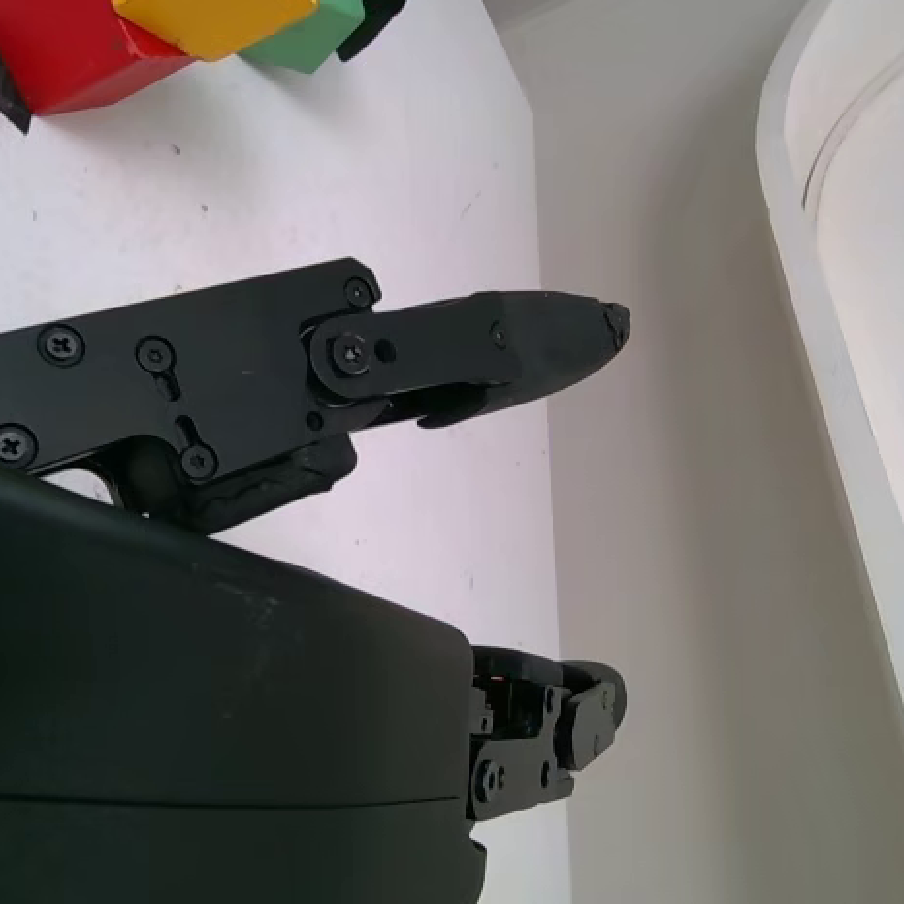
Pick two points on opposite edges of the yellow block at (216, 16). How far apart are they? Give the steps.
True size ≈ 5.6 cm
Edge pixels: (123, 16), (307, 16)
Size in pixels = 307 - 123 = 184 px
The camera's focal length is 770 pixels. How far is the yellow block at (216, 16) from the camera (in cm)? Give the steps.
Depth = focal length · true size / size in pixels = 770 · 5.6 / 184 = 23.4 cm
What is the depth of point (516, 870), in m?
0.550
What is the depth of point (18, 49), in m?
0.241
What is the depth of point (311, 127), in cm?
42.1
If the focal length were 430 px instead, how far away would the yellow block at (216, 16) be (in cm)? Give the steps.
Depth = focal length · true size / size in pixels = 430 · 5.6 / 184 = 13.1 cm
